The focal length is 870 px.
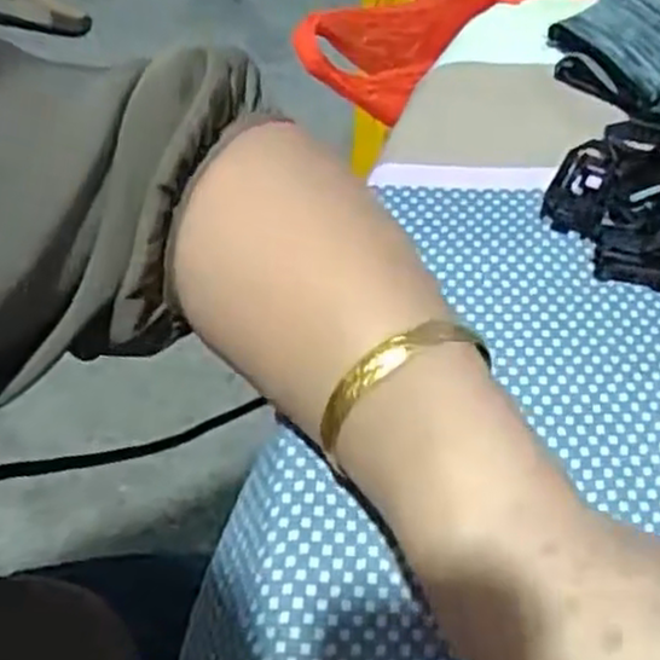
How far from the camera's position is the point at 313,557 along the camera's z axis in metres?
0.27

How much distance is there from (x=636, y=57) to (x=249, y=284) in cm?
22.7

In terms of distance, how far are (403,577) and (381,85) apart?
268mm

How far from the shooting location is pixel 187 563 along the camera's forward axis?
1.899 feet

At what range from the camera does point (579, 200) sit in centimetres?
34.0

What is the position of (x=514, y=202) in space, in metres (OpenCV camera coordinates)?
(0.076, -0.052, 0.349)

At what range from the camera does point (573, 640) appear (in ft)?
0.53

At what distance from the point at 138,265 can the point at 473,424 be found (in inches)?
4.97

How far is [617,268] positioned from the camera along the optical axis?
32.1 cm

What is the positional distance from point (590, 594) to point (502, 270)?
18.1cm

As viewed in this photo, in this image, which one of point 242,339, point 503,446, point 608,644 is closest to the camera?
point 608,644

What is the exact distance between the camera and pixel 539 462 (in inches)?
8.30

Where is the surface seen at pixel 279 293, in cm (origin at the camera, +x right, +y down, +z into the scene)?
(-1.5, -1.2, 26.4)

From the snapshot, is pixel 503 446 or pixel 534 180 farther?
pixel 534 180

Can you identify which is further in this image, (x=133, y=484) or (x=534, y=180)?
(x=133, y=484)

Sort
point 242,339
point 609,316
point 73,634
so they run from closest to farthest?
point 242,339
point 609,316
point 73,634

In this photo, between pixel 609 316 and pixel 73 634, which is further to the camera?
pixel 73 634

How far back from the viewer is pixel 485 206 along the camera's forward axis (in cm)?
34.9

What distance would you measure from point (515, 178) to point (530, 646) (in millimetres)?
230

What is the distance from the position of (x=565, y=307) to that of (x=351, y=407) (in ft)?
0.41

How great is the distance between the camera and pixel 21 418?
1.23 metres

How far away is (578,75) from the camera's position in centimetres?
39.3

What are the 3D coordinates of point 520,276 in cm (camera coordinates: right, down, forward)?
(7.3, -2.1, 32.9)
